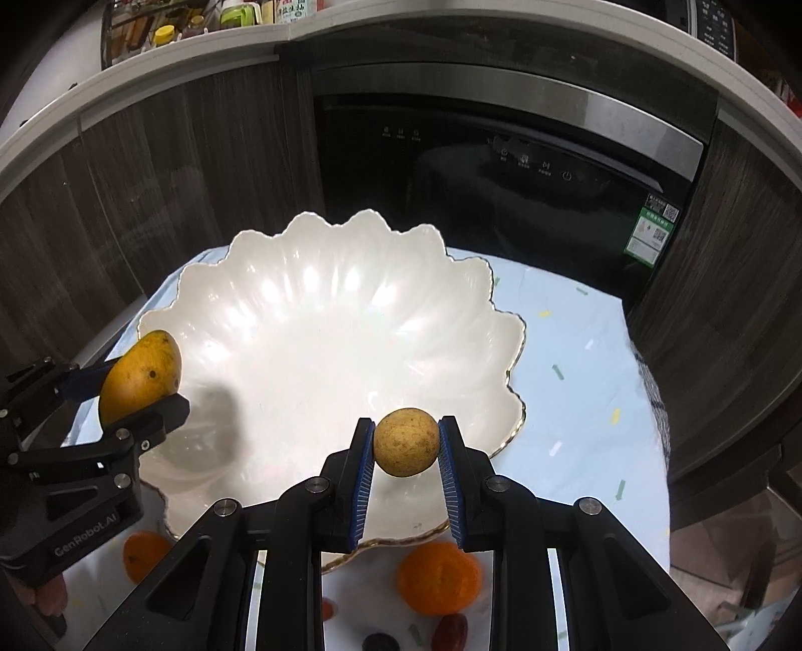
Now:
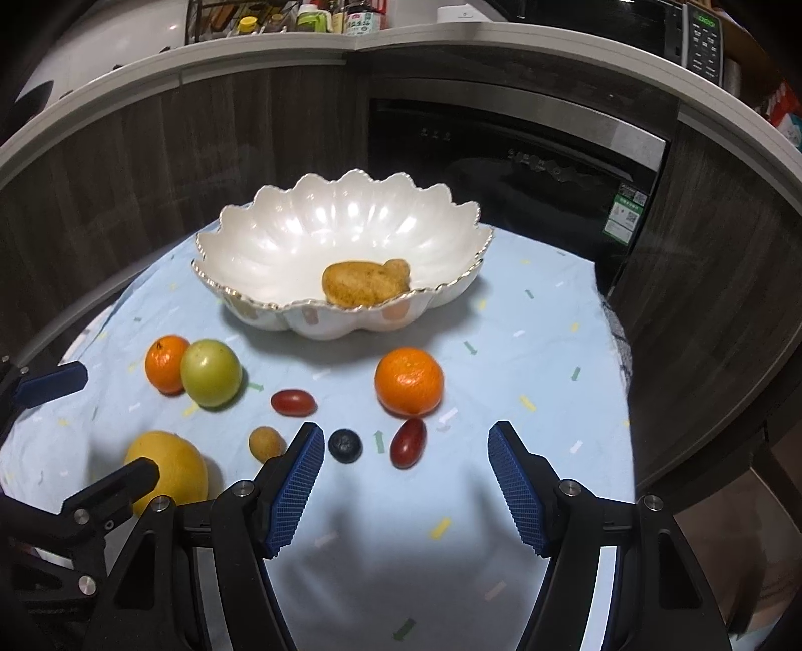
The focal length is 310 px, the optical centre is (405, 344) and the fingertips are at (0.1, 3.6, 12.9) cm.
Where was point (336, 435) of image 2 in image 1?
[370, 640]
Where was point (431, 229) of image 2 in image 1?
[420, 299]
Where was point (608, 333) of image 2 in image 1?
[650, 414]
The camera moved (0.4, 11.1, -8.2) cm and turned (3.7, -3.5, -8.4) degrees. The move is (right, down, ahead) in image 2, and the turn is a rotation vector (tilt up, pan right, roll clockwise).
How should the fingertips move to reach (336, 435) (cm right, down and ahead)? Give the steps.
Match in image 1: (370, 640)
Lens distortion: too large to triangulate
Depth ≈ 17.9 cm
Right of the camera ≈ -4.2 cm
Down from the camera ≈ 5.5 cm
From the fingertips = (right, down, depth) − fingertips = (-4.2, 5.5, 17.9) − (0.1, 3.6, 12.9) = (-4.3, 1.9, 5.0) cm
If I closed now, would that point be between the fingertips? no
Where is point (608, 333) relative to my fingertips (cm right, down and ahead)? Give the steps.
Match in image 1: (650, 414)
Lens distortion: too large to triangulate
Depth ≈ 25.7 cm
Right of the camera ≈ 20.0 cm
Down from the camera ≈ -1.1 cm
From the fingertips = (right, down, depth) − fingertips = (20.0, -1.1, 25.7) − (0.1, 3.6, 12.9) = (19.9, -4.7, 12.8) cm
If I closed now, would that point be between the fingertips? no
